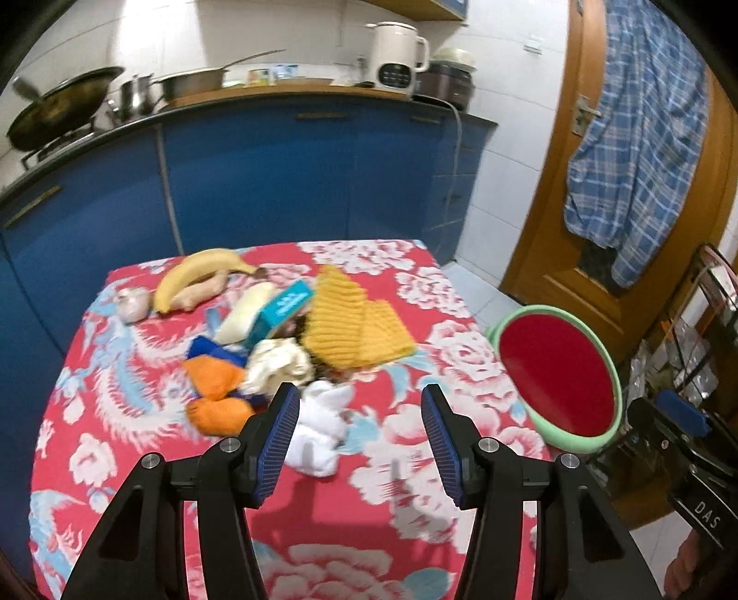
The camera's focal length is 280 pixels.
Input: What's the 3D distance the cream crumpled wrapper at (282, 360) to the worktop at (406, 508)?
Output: Around 5.9 in.
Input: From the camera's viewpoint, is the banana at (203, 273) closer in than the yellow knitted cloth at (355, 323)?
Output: No
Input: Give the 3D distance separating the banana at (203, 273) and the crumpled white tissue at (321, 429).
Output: Just about 11.1 in.
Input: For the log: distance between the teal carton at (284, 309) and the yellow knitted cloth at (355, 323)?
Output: I get 2.9 in.
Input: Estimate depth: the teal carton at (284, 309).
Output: 8.4 in.
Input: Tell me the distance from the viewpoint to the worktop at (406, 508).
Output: Somewhere near 7.1 in.
